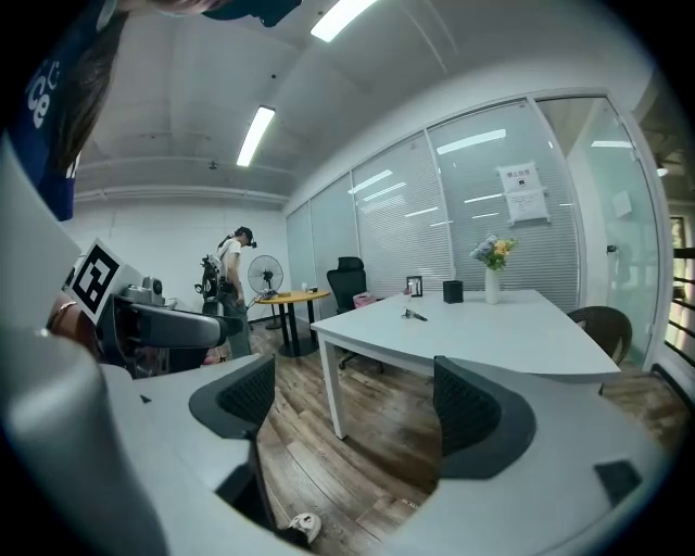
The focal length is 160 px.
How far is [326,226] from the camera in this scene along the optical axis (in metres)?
2.550

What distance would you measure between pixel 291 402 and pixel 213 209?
151.47 inches

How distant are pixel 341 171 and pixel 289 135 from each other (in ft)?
4.549

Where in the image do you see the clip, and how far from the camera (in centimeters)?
(413, 314), 69.6 centimeters

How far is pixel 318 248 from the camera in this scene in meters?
2.744

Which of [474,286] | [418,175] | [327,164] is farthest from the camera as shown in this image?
[327,164]

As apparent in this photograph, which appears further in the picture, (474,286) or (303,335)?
(303,335)

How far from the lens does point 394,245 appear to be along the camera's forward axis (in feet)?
5.647

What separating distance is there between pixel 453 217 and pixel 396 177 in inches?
30.25

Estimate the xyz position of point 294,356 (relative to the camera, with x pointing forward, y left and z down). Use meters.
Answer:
(1.839, 0.647, 0.951)

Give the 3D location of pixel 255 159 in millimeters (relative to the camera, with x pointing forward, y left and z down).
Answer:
(2574, 1823, -2363)

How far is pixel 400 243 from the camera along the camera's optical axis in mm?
1669

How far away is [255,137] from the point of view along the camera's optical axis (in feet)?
5.342

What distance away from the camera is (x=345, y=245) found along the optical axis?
2.268 meters

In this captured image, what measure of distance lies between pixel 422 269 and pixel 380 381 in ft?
3.607

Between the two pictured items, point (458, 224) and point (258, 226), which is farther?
point (258, 226)

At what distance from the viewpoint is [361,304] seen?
5.750 feet

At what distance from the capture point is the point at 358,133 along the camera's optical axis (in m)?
1.872
